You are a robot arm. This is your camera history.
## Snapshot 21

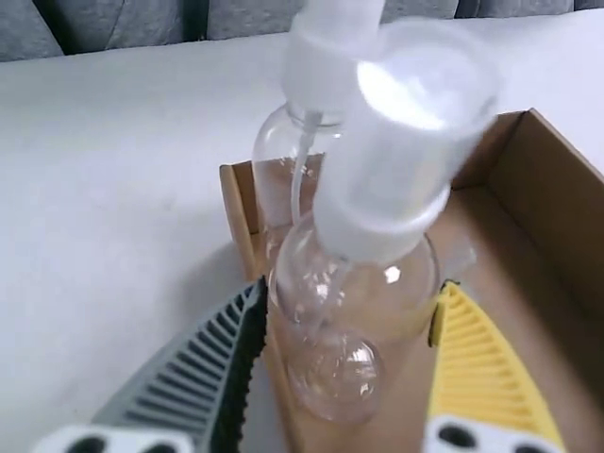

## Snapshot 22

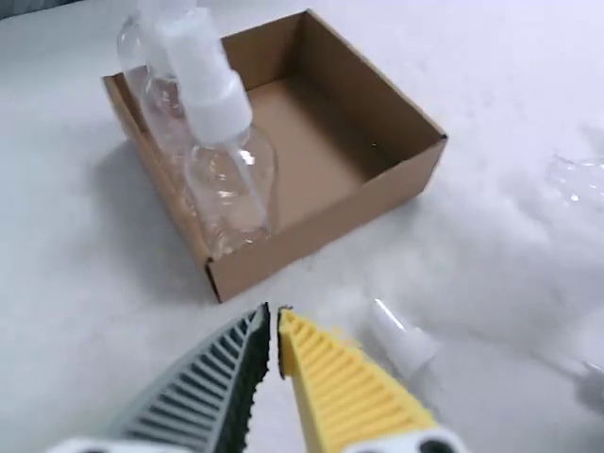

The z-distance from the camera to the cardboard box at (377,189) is 28.3 cm.
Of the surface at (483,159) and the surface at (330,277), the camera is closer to the surface at (330,277).
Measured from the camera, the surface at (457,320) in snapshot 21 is 11.1 cm away.
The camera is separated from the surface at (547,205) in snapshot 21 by 22.9 cm.
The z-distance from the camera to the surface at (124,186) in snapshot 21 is 28.1 cm.
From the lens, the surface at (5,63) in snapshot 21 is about 38.1 cm away.
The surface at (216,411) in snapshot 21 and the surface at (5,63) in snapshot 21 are 42.9 cm apart.
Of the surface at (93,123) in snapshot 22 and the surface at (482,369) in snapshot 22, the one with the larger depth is the surface at (93,123) in snapshot 22.
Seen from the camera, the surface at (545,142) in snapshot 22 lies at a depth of 35.1 cm.
